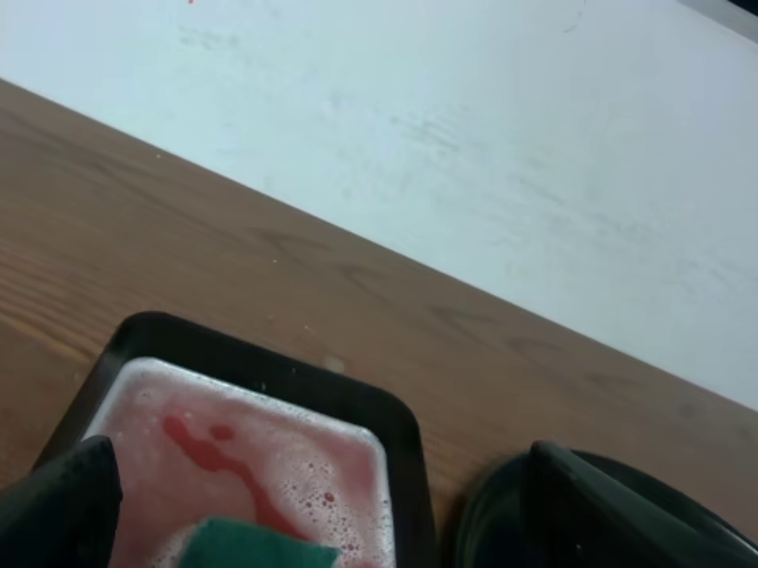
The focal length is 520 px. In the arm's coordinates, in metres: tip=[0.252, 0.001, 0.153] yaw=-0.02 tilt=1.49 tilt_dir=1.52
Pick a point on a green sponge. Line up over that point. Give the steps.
Green sponge: at (262, 543)
Spot straight below the gripper: below the image
Error right in the image ≈ 0.033 m
Error up in the image ≈ 0.071 m
Image right, in the arm's axes = (cos(yaw), sin(yaw)) = (cos(-0.02), sin(-0.02)) = (1.000, -0.020)
Image up, in the arm's axes = (-sin(yaw), cos(yaw)) = (0.020, 1.000)
Move = error right × image right + error up × image up = 0.033 × (1.000, -0.020) + 0.071 × (0.020, 1.000) = (0.034, 0.070) m
Goal = tip + move = (0.252, 0.001) + (0.034, 0.070) = (0.286, 0.071) m
Distance to move = √(0.034² + 0.070²) = 0.078 m
Already lined up (within 0.02 m)? 0.078 ≥ 0.02, so no
